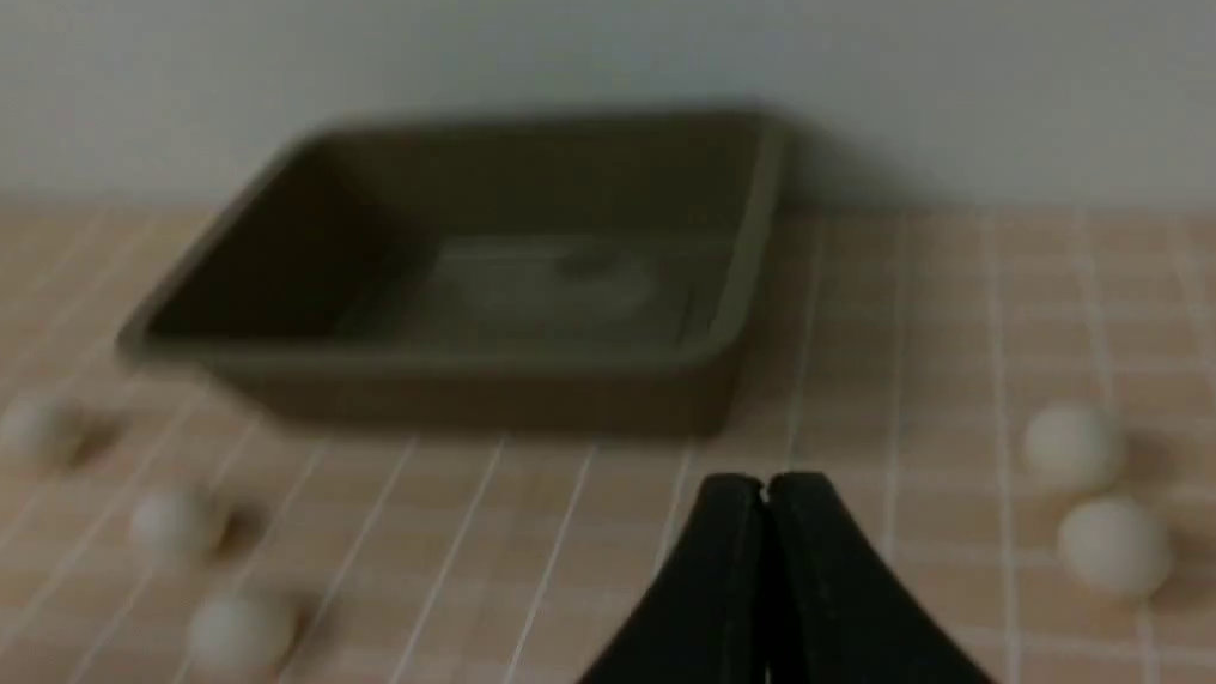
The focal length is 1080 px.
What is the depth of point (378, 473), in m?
0.534
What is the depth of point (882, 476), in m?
0.482
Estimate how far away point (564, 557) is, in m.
0.474
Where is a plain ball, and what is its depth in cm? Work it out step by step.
Location: (1114, 538)
Edge pixels: (1095, 588), (1137, 503)
Size in the image = sqrt((1137 - 1095)**2 + (588 - 503)**2) = 95 px
Actual size ~ 3.6 cm
Distance from the camera = focal length * actual size / size in the image = 1080 * 3.6 / 95 = 40.9 cm
